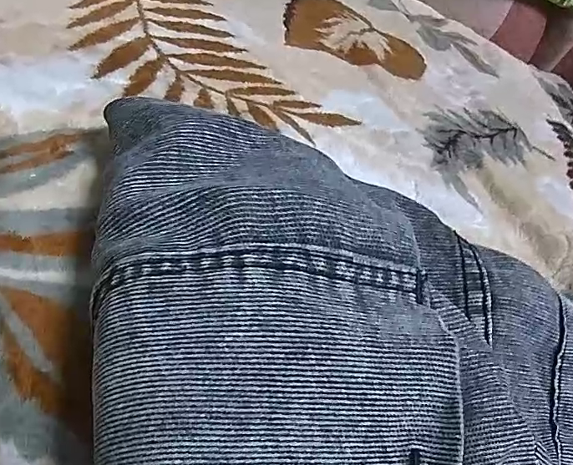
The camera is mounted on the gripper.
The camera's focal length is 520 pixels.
Let me know the depth of the point at (x=96, y=250). Answer in cm. Leave out the unit.

13.3

Let me know the depth of the point at (x=527, y=94). Answer in cm. Leave out the unit.

52.8

Let me know the depth of the point at (x=98, y=168). Answer in cm. Leave out the unit.

17.8

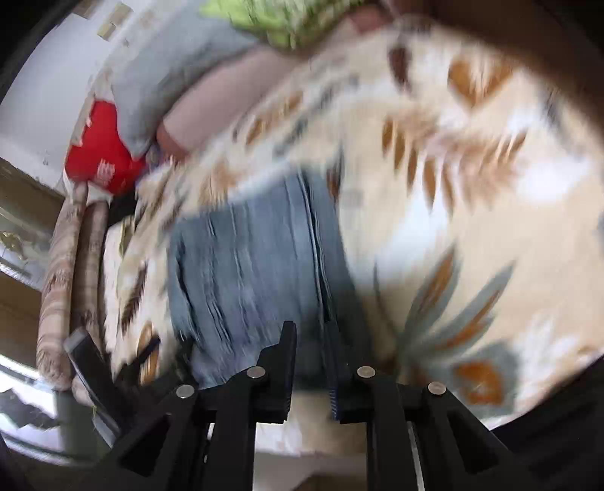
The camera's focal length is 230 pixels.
Let me know the depth of the point at (x=290, y=200). Answer in cm. Leave out the unit.

22.8

Let me know the depth of the point at (x=126, y=156). Answer in cm. Leave out the unit.

56.7

Let me know the depth of the point at (x=396, y=249). Answer in cm. Leave out the unit.

16.1

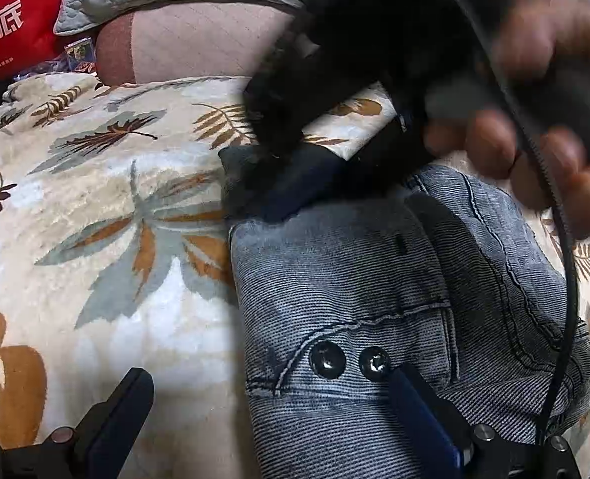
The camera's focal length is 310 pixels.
Let me know the depth of the point at (x=272, y=428). Answer in cm. Leave out the unit.

9.8

Let me know the depth of the point at (x=62, y=373). Answer in cm. Leave out the unit.

10.2

Let me know the depth of the point at (x=176, y=296). Answer in cm. Leave out the unit.

14.8

